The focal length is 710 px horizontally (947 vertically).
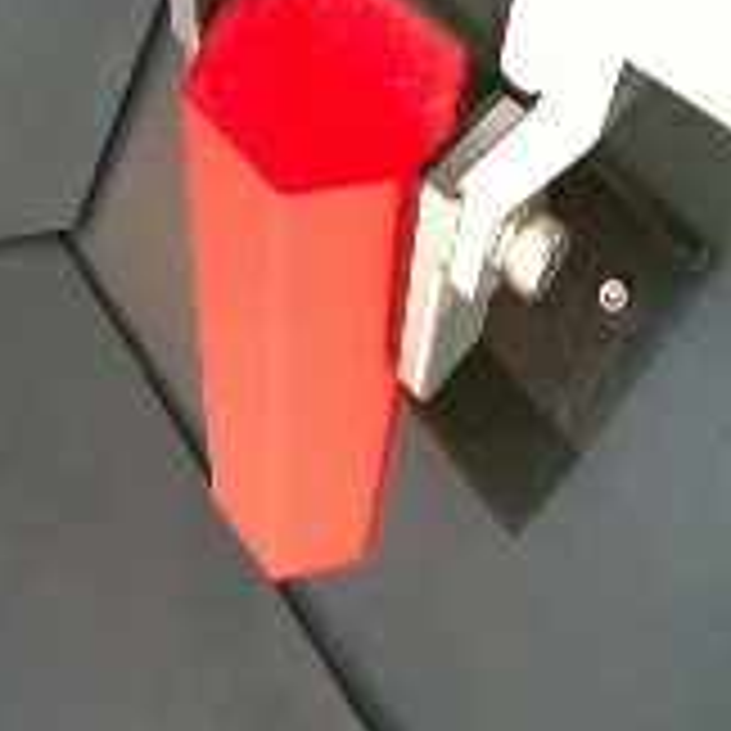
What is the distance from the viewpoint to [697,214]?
10.93 inches

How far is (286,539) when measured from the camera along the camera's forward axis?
6.52 inches

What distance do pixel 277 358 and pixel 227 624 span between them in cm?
25.9

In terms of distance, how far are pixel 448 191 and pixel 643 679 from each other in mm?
244

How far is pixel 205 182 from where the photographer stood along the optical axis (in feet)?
0.400

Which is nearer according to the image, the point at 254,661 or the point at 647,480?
the point at 647,480

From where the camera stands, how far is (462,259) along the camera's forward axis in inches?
4.29

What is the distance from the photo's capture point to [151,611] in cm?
36.0

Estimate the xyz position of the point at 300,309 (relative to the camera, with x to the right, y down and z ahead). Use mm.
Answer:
(-11, -7, 122)

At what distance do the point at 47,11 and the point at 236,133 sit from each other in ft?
1.103

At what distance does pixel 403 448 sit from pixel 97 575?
0.173 meters

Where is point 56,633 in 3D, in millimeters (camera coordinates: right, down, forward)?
(-161, 106, 352)

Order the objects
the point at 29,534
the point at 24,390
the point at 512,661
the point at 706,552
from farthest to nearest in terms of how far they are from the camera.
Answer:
1. the point at 24,390
2. the point at 29,534
3. the point at 512,661
4. the point at 706,552

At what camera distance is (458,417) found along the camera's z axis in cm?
29.5

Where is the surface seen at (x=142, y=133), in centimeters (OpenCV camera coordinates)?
(-13.3, -10.4, 41.0)

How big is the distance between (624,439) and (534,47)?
22.2cm

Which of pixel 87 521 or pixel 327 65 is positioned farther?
pixel 87 521

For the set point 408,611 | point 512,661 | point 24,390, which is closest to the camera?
point 512,661

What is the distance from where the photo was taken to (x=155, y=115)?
1.328ft

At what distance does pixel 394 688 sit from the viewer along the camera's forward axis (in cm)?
35.0

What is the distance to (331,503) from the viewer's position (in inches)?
6.46

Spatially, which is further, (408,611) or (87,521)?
(87,521)

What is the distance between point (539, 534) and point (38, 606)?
0.255 m
